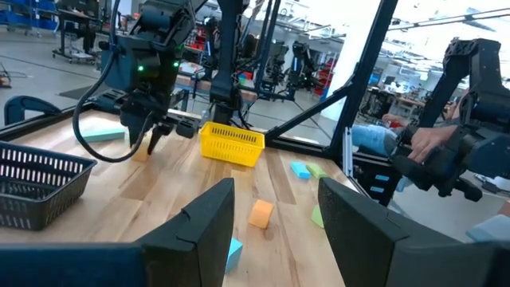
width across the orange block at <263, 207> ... 30 millimetres
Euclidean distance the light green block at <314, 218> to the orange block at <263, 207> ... 114 millimetres
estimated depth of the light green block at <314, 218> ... 464 millimetres
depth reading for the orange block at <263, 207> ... 406 millimetres
